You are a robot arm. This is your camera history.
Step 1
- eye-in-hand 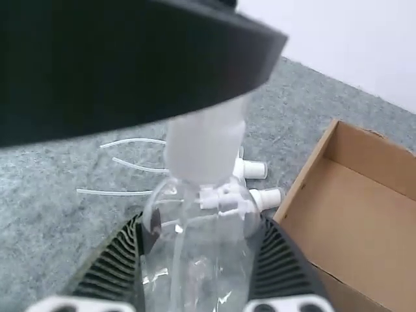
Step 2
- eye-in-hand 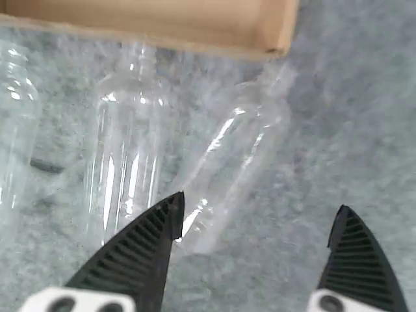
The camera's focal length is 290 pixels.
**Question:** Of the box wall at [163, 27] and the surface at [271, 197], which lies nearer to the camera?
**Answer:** box wall at [163, 27]

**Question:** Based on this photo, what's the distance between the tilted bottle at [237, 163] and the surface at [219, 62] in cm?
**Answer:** 6.3

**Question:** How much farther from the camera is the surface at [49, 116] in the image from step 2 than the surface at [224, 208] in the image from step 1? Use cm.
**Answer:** 7.3

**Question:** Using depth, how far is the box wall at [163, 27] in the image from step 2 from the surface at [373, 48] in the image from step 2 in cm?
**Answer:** 12.5

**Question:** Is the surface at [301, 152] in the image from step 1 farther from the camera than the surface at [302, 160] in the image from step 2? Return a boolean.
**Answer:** true

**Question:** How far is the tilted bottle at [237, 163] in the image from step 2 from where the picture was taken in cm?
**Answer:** 19.0

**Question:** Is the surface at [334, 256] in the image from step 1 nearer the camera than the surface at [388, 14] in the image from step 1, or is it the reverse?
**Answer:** surface at [334, 256] in the image from step 1

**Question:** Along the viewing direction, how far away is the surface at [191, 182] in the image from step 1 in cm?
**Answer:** 10.3

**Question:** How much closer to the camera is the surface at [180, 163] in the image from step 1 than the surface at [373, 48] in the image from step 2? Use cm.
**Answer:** 7.6

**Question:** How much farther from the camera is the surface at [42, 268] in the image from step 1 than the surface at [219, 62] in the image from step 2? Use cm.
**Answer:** 4.5

